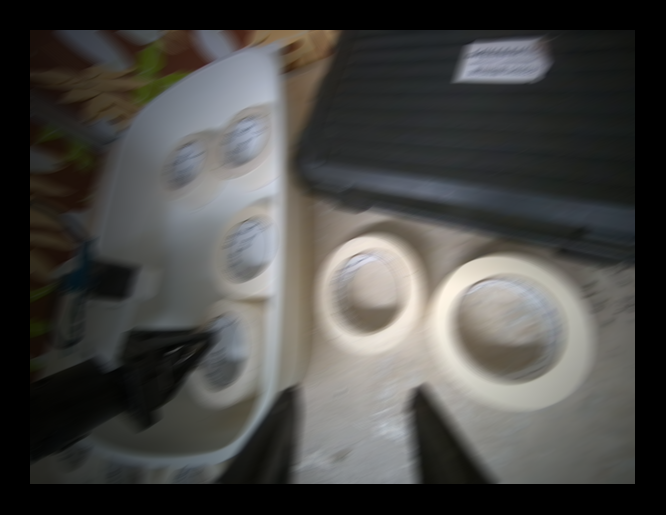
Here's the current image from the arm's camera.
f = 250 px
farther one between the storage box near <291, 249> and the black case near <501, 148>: the storage box
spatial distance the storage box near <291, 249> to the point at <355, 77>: 19.1 cm
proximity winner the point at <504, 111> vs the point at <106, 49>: the point at <504, 111>
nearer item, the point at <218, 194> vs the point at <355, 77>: the point at <355, 77>
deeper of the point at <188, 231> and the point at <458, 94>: the point at <188, 231>
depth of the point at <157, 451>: 27.1 cm
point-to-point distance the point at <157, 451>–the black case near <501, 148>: 41.7 cm
